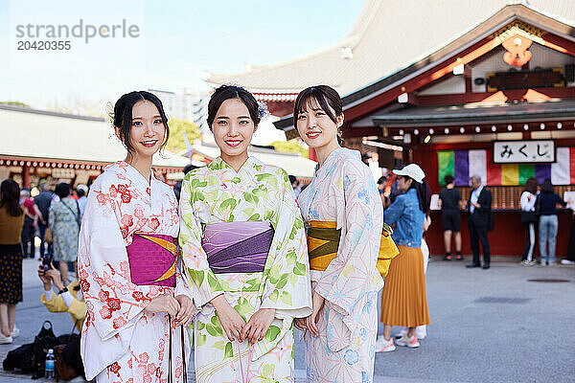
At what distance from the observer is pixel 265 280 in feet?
9.21

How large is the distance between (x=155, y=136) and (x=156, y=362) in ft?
3.47

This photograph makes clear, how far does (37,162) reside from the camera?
66.6 feet

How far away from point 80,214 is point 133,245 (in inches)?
316

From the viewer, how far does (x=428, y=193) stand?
609 cm

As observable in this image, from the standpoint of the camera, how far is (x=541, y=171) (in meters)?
12.0

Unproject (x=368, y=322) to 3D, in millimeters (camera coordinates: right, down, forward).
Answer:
(391, 632, 3000)

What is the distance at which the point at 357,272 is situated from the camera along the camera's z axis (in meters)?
2.86

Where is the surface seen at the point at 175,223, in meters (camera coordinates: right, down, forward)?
(-0.52, 0.15, 2.92)

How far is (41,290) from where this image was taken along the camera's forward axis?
390 inches

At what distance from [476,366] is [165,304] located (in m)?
3.28

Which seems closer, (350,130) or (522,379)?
(522,379)

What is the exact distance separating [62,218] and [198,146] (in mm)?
21873

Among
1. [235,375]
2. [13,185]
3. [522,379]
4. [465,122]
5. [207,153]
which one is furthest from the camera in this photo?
[207,153]

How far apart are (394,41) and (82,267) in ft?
63.1

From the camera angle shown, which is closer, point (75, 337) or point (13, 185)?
point (75, 337)

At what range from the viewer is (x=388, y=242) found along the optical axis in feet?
10.6

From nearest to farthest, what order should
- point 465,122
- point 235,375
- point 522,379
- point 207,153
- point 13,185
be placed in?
point 235,375 → point 522,379 → point 13,185 → point 465,122 → point 207,153

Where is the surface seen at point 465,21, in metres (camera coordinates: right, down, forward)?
(6.11, -5.85, 21.34)

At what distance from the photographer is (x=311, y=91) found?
310 centimetres

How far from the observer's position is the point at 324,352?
9.77 feet

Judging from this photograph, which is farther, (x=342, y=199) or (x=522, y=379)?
(x=522, y=379)

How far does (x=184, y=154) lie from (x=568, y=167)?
863 inches
